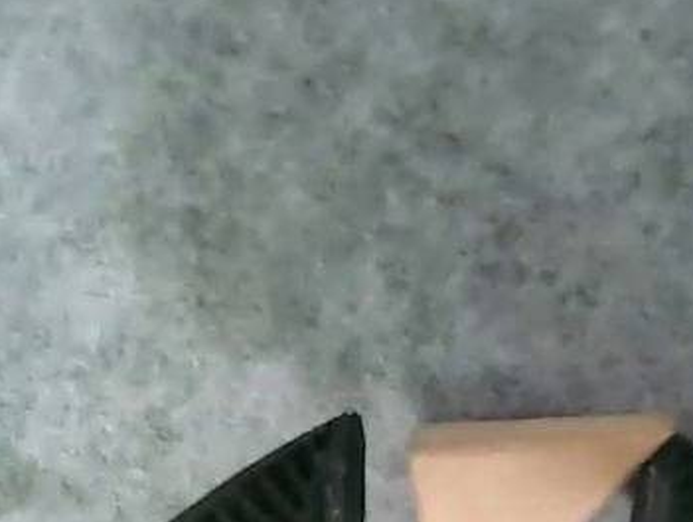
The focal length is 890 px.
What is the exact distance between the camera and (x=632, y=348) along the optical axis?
0.352 ft

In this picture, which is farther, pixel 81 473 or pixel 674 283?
pixel 81 473

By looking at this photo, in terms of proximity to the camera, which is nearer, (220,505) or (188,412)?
(220,505)

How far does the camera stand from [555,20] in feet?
0.331

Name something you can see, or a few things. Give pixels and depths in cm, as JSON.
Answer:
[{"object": "small tan triangle", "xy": [516, 509], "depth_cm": 10.8}]

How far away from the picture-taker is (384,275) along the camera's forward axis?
115mm

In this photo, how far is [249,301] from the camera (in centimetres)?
12.2

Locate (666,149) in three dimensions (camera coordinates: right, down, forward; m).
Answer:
(0.036, -0.013, 0.101)

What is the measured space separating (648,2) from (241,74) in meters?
0.049

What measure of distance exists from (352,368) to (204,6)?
0.050 m

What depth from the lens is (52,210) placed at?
0.416ft

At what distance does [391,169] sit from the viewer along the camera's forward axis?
11.1 cm

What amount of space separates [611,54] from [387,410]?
53mm

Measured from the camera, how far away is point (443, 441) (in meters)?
0.112

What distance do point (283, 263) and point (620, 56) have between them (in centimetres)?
4.9

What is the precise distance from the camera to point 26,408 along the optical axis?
0.454 feet

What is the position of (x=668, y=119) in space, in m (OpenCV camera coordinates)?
(0.036, -0.016, 0.100)
